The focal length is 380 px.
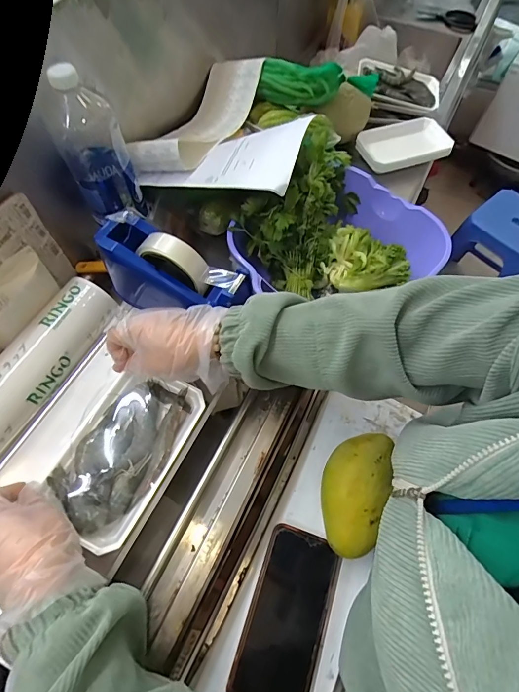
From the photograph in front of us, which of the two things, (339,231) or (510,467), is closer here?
(510,467)

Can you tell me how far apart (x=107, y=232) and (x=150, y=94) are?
1.216ft

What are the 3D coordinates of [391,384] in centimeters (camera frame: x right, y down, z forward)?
(12.6, 3.7, 36.0)

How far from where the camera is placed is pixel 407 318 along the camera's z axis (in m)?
0.330

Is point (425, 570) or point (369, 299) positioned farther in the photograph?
point (369, 299)

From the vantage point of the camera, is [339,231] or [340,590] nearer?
[340,590]

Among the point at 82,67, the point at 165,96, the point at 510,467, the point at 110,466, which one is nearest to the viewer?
the point at 510,467

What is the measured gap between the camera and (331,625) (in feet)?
1.384

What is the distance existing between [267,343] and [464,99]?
2166mm

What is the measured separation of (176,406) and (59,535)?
17.1 centimetres

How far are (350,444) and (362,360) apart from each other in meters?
0.128

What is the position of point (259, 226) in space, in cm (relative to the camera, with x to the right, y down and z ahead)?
(0.0, -18.8, 59.3)

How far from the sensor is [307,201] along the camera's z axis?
1.980ft

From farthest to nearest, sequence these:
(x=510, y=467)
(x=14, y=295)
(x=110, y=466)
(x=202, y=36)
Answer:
1. (x=202, y=36)
2. (x=14, y=295)
3. (x=110, y=466)
4. (x=510, y=467)

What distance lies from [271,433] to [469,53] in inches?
59.39

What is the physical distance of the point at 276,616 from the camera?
2.204 ft

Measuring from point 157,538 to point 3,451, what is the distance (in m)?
0.222

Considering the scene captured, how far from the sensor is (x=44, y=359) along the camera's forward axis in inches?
19.89

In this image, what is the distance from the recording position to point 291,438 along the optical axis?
1.603 ft

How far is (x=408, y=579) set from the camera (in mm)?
244

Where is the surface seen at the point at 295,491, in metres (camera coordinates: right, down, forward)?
(0.045, 0.179, 0.464)

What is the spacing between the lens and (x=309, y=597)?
1.683ft

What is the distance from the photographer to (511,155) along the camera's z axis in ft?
5.739
